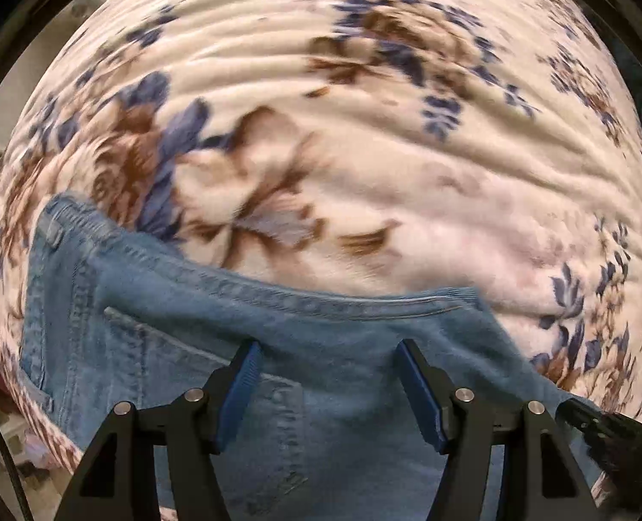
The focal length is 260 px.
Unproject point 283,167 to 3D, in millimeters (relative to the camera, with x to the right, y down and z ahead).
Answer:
(-20, -51, 136)

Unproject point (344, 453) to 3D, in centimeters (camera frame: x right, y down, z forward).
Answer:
(1.2, 9.9, 10.8)

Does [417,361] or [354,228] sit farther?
[354,228]

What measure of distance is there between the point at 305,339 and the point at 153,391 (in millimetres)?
94

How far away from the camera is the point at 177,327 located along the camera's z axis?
11.5 cm

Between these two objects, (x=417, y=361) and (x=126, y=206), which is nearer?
(x=417, y=361)

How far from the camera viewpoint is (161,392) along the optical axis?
11.0cm

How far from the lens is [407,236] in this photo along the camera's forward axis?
0.432 ft

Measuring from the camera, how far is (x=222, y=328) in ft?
0.373

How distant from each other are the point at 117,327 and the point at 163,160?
0.105 meters

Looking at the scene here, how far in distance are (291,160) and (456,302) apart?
11.4 centimetres

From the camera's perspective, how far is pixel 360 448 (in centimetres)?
10.9

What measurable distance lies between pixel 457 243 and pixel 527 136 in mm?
127

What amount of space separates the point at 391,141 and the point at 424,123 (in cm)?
2.9

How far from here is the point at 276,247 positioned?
131 millimetres

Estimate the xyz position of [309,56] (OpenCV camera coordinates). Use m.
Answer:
(-0.009, -0.140, 0.139)

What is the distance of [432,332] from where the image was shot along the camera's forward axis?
4.50 inches

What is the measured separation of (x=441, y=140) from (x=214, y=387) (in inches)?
6.95

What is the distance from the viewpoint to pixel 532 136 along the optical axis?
0.141 meters

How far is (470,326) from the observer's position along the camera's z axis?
4.46 inches
